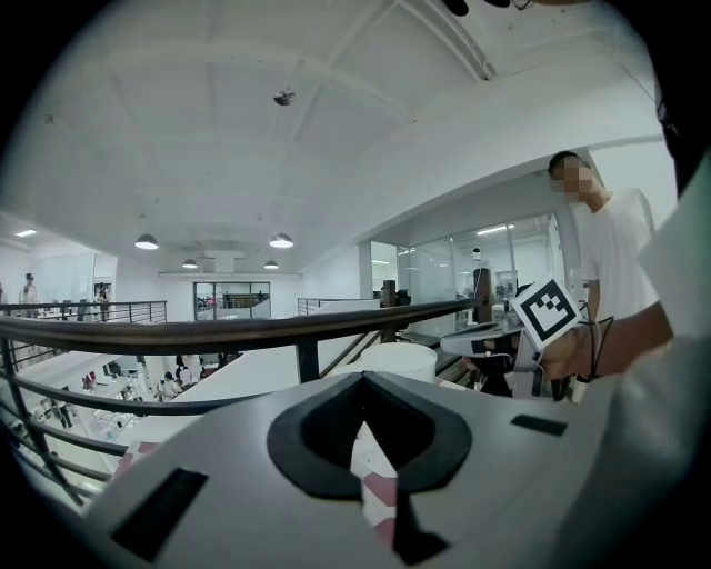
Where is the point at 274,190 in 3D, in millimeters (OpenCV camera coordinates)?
(-1862, -2166, 3215)

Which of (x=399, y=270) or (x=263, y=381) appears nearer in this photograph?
(x=263, y=381)

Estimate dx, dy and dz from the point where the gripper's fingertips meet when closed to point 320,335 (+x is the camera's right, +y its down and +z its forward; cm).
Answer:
(-12.0, 8.7, 36.7)

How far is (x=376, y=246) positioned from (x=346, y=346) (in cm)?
307.7

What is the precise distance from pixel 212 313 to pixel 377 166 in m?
6.835

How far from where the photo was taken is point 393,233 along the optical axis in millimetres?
3477

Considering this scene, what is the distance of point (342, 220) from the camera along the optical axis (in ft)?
11.056

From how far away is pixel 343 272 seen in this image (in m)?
3.971

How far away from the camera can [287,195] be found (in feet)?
11.342

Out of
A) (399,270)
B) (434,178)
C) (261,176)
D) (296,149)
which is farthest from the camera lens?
(399,270)

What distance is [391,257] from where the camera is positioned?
4.720 metres

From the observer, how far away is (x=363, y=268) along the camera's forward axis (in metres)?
3.549

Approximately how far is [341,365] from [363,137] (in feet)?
11.600

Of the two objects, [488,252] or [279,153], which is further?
[488,252]

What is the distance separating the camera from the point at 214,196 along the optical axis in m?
2.862

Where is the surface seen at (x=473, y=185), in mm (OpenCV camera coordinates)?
(1203, -1071, 1387)

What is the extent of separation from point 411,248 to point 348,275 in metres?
2.100

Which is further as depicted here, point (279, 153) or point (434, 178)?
point (279, 153)

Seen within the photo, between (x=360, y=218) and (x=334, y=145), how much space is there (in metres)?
1.387

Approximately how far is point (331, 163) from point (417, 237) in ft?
7.979

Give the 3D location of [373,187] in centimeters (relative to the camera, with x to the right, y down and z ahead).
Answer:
(25.6, -166.9, 253.9)

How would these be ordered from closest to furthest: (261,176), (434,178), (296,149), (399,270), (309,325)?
1. (309,325)
2. (434,178)
3. (296,149)
4. (261,176)
5. (399,270)

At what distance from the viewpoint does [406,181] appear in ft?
6.614

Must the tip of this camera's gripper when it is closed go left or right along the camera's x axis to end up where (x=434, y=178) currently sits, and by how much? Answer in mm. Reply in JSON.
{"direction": "right", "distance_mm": 893}

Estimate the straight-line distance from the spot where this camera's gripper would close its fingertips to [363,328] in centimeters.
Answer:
46.2

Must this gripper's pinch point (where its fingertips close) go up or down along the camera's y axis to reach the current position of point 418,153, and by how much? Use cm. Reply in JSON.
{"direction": "up", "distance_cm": 181.6}

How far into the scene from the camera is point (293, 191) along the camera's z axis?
11.147ft
